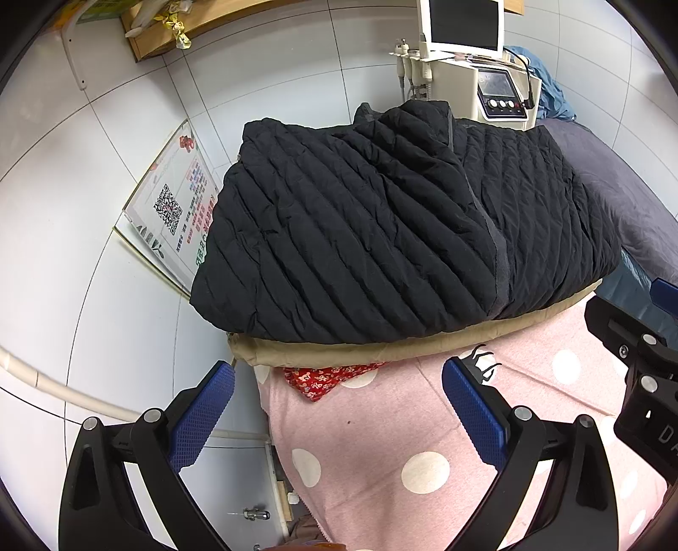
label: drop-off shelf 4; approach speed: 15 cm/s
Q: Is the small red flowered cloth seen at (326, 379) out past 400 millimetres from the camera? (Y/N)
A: N
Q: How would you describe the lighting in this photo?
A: Bright and fairly even
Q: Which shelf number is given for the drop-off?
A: The drop-off is shelf 4.
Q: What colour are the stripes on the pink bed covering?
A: The pink covering has white polka dots, not stripes.
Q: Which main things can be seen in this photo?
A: Black quilted jacket, pink dotted bedding, machine with screen, poster with QR code, gripper fingers
